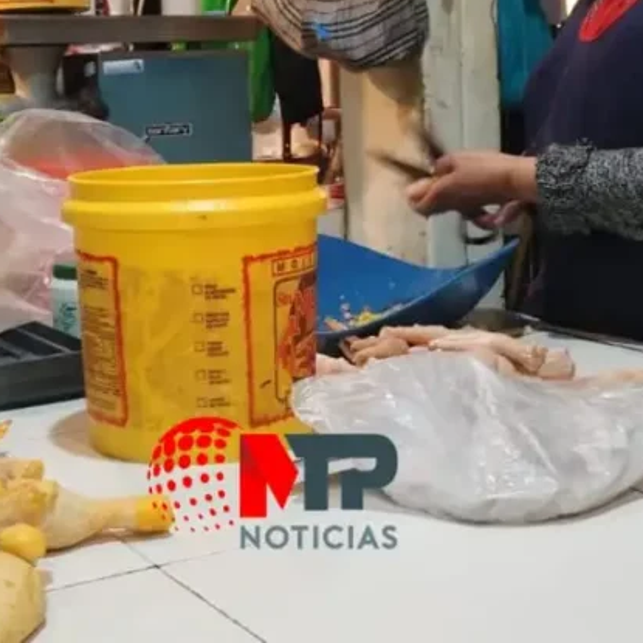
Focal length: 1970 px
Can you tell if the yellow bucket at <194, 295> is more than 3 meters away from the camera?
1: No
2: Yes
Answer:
1
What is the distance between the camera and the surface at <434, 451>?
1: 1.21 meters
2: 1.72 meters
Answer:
2
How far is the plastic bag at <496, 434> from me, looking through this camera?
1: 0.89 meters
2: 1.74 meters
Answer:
2
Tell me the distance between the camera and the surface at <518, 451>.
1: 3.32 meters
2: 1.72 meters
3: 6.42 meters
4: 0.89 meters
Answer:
2
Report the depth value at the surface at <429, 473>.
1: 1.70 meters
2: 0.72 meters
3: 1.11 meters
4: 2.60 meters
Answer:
1
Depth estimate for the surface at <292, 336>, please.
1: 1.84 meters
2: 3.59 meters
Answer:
1
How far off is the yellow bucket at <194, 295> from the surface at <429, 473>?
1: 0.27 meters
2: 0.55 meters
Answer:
1
